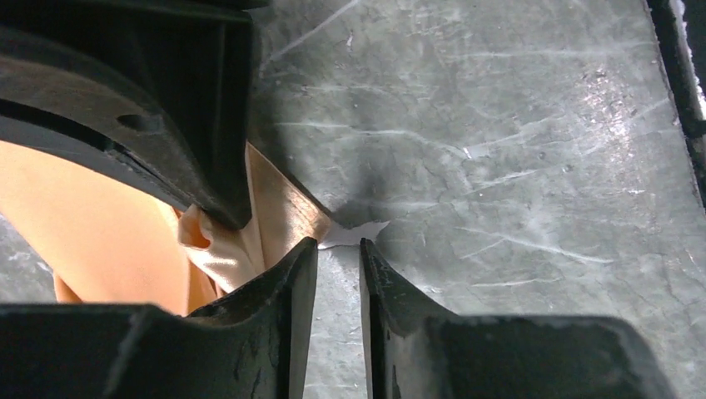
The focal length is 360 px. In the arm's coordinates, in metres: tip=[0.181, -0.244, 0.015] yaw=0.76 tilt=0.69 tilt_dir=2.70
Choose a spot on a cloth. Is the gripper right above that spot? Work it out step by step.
Cloth: pixel (99, 229)
Where the gripper would land: (342, 238)
Gap right in the image ≈ -0.126 m
Gap up in the image ≈ -0.005 m (as if seen from straight overhead; perspective puts the point's pixel above the landing spot)
Image right, in the arm's axes = (cos(yaw), sin(yaw)) = (cos(0.76), sin(0.76)) = (0.725, 0.689)
Image up, in the arm's axes = (-sin(yaw), cos(yaw)) = (-0.689, 0.725)
Move = gap right × image right + gap up × image up = -0.126 × (0.725, 0.689) + (-0.005) × (-0.689, 0.725) = (-0.088, -0.090) m
Goal = tip + move = (0.181, -0.244) + (-0.088, -0.090) = (0.093, -0.334) m
Length of the move = √((-0.088)² + (-0.090)²) = 0.126 m
Lined up (within 0.02 m)? 0.126 ≥ 0.02, so no
